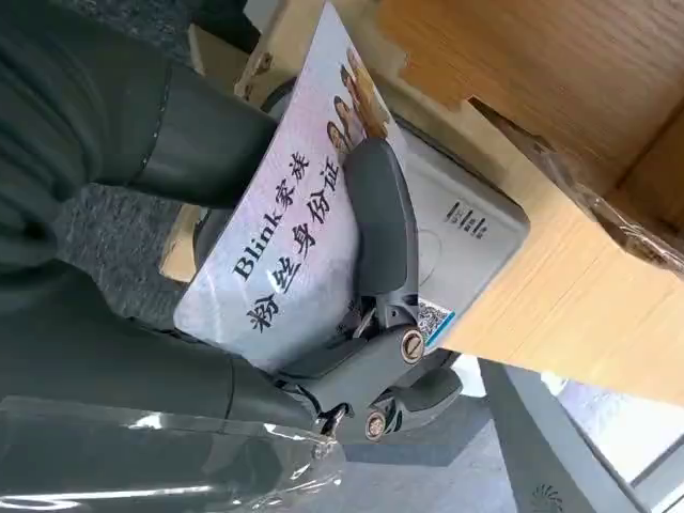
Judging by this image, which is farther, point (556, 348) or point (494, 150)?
point (556, 348)

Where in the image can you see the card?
[282, 251]

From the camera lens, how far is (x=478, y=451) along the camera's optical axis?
1.883 m

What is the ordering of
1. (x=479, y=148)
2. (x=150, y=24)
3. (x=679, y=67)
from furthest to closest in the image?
(x=150, y=24) → (x=479, y=148) → (x=679, y=67)

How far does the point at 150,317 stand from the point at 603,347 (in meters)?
0.983

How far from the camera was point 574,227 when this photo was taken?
9.56 inches

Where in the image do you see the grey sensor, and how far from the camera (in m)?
[461, 229], 0.194 m

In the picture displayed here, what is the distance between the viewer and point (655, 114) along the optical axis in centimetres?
14.7

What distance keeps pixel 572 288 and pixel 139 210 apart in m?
0.858

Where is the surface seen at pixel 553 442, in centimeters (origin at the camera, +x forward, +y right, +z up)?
(116.7, 55.6, -49.2)

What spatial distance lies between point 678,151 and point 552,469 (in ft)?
3.994

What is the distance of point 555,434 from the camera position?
1.207 m

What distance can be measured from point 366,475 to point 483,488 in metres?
0.737

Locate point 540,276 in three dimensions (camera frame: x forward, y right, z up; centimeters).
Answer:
(25.6, 11.4, -1.1)

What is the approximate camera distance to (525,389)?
1.317 meters

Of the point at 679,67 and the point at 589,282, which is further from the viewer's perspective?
the point at 589,282

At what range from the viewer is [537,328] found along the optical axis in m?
0.280

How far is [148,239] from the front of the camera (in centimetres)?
97.6

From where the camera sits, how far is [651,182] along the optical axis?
14.4 cm
